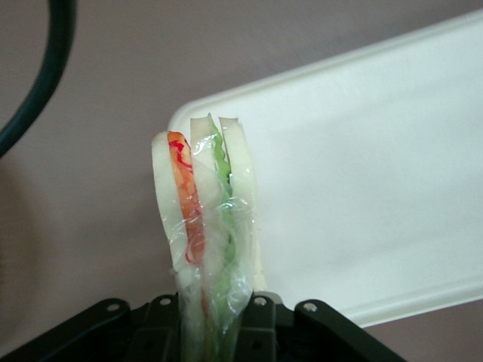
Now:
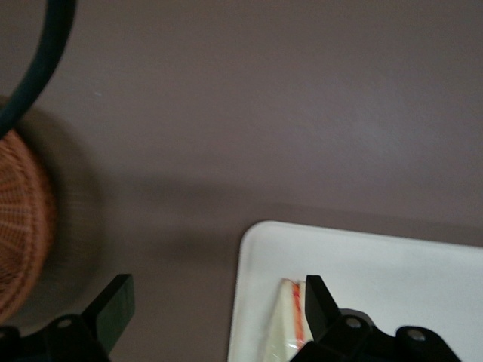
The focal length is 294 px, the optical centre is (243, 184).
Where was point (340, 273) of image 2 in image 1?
[294, 133]
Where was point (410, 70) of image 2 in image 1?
out of view
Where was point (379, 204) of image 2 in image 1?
[303, 33]
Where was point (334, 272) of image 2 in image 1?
[287, 135]
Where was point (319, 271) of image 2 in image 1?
[270, 142]
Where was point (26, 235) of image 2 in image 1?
out of view
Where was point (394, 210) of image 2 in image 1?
[322, 33]
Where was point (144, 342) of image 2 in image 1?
hidden
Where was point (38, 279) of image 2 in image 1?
out of view
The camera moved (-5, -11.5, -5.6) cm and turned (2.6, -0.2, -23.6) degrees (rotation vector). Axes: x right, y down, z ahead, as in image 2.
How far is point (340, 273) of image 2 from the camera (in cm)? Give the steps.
In image 1: (294, 133)
Lens distortion: small
Without the rotation = (294, 133) rotated by (-2.6, 0.2, 23.6) degrees = (308, 171)
Shift in y = 171 - 273 = -102 px
Pixels from centre = 171 - 184 = -13 px
Depth = (focal length * move down - pixels from centre * move ahead) / shift = (294 * (-11.5) - (-13) * (-5.6)) / (-102) = (-3381 - 72.8) / (-102) = -3453.8 / (-102) = 33.9 cm
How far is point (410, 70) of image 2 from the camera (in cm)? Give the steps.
In image 1: out of view, so can't triangulate
Depth by eye ≈ 31.1 cm
